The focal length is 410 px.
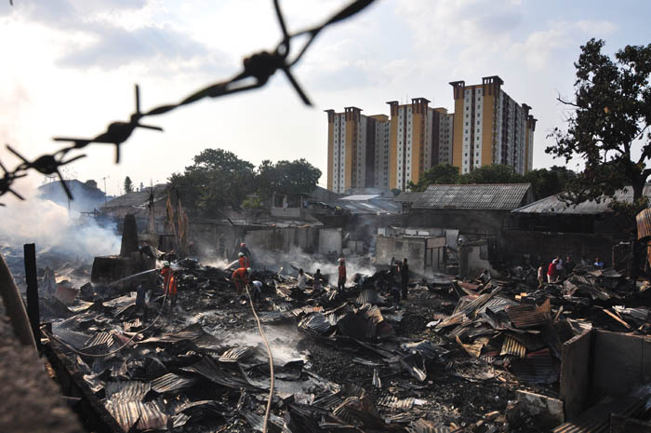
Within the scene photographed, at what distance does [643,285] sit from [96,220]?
1426 inches

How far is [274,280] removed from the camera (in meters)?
16.0

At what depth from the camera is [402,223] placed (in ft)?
103

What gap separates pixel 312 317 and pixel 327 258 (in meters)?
14.1

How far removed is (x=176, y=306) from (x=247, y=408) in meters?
7.13

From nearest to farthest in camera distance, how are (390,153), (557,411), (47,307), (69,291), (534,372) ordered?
(557,411), (534,372), (47,307), (69,291), (390,153)

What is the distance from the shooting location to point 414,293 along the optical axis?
15547 mm

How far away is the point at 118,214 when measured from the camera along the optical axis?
36281 mm

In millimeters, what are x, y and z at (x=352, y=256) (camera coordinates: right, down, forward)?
(1655, 2497, 25859)

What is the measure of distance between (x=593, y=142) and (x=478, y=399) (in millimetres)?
12378

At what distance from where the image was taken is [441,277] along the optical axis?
62.2ft

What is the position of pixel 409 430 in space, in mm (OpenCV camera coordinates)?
(1207, 3066, 5938)

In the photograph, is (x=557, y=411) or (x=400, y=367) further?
(x=400, y=367)

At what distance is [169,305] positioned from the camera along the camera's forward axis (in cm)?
1248

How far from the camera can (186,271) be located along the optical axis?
16375 mm

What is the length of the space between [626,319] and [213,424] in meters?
9.11

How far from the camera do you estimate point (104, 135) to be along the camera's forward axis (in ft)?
4.55

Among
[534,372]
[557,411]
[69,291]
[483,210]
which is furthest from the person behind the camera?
[483,210]

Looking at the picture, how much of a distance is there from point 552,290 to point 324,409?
29.7 feet

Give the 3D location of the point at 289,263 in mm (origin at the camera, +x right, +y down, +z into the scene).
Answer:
(-1826, 2372, 21125)

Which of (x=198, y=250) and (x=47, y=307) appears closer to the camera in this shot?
(x=47, y=307)

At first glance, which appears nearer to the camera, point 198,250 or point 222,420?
point 222,420

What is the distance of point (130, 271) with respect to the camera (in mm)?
14859
